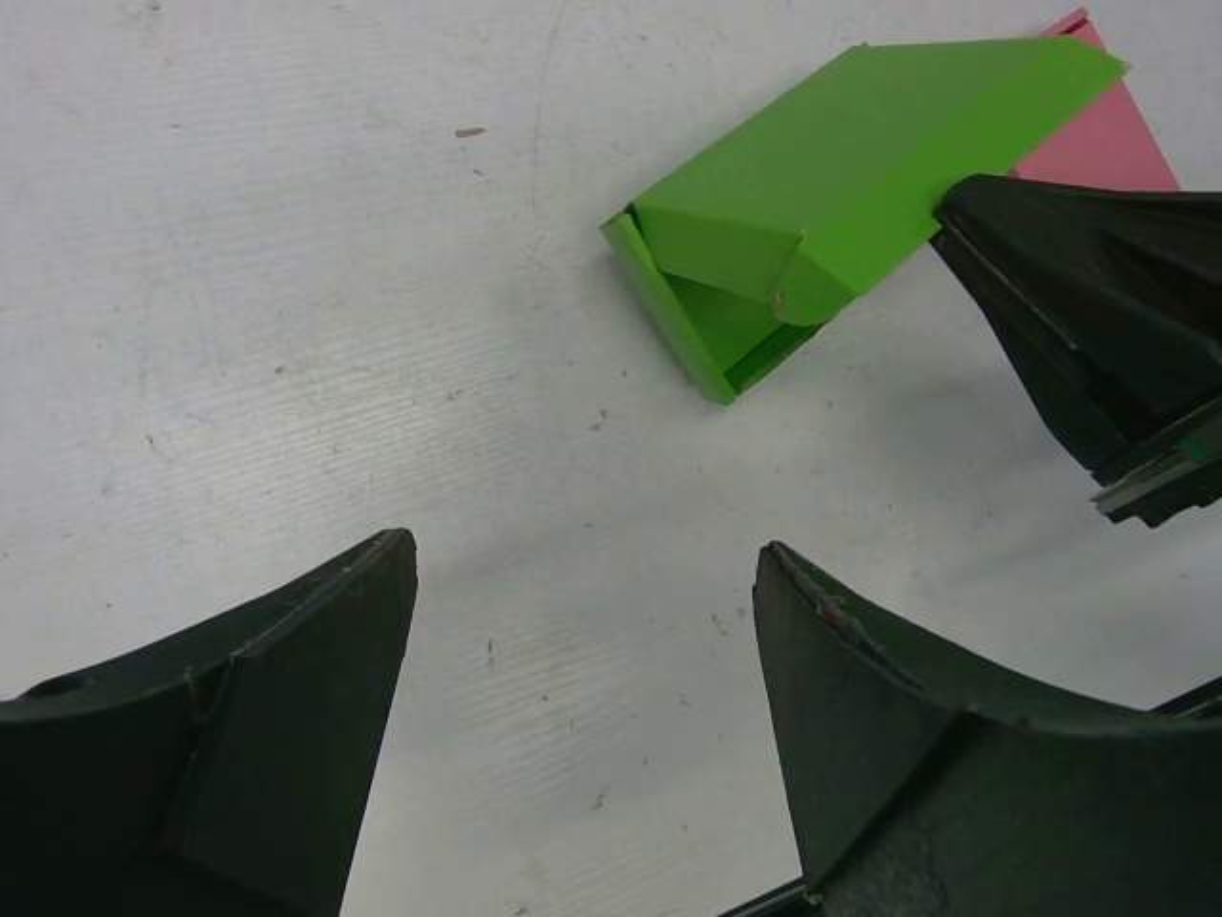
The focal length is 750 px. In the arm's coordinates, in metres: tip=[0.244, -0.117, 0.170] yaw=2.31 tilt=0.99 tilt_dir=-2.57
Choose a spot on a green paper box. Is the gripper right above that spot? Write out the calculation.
Green paper box: at (760, 237)
Where the gripper would land: (504, 543)
Gap right in the picture ≈ 0.056 m
Gap up in the picture ≈ 0.085 m
Picture right, in the arm's axes = (cos(yaw), sin(yaw)) = (cos(2.31), sin(2.31)) = (-0.674, 0.739)
Picture up, in the arm's axes = (-sin(yaw), cos(yaw)) = (-0.739, -0.674)
Move = gap right × picture right + gap up × picture up = 0.056 × (-0.674, 0.739) + 0.085 × (-0.739, -0.674) = (-0.101, -0.016) m
Goal = tip + move = (0.244, -0.117) + (-0.101, -0.016) = (0.143, -0.133) m
Distance to move = √((-0.101)² + (-0.016)²) = 0.102 m
Lined up (within 0.02 m)? 0.102 ≥ 0.02, so no
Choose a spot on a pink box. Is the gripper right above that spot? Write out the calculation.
Pink box: at (1104, 148)
Where the gripper would land: (504, 543)
Gap right in the picture ≈ 0.274 m
Gap up in the picture ≈ 0.186 m
Picture right, in the arm's axes = (cos(yaw), sin(yaw)) = (cos(2.31), sin(2.31)) = (-0.674, 0.739)
Picture up, in the arm's axes = (-sin(yaw), cos(yaw)) = (-0.739, -0.674)
Move = gap right × picture right + gap up × picture up = 0.274 × (-0.674, 0.739) + 0.186 × (-0.739, -0.674) = (-0.322, 0.077) m
Goal = tip + move = (0.244, -0.117) + (-0.322, 0.077) = (-0.078, -0.040) m
Distance to move = √((-0.322)² + 0.077²) = 0.331 m
Lined up (within 0.02 m)? 0.331 ≥ 0.02, so no
